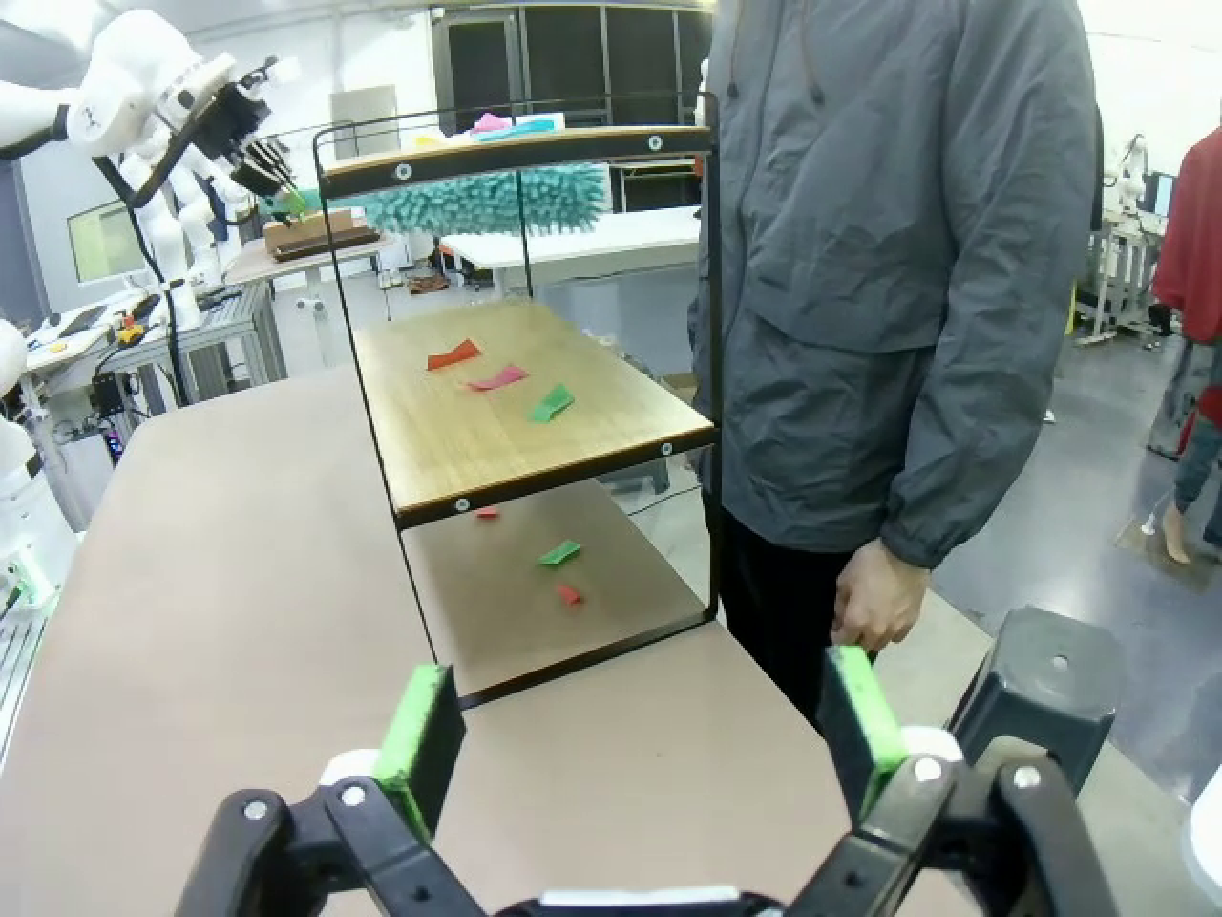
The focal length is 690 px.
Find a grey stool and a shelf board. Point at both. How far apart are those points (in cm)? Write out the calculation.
Grey stool: pixel (1045, 688), depth ≈ 90.6 cm
Shelf board: pixel (455, 444), depth ≈ 43.5 cm
Gap across the image ≈ 86.4 cm
Depth gap = 90.6 - 43.5 = 47.1 cm
Straight-line distance = √(gap across the image² + depth gap²) = √(86.4² + 47.1²) = 98.4 cm
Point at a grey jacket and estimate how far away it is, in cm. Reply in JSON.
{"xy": [909, 138], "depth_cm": 41.9}
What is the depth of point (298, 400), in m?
0.96
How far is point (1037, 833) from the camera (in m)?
0.08
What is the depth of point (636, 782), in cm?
39.0
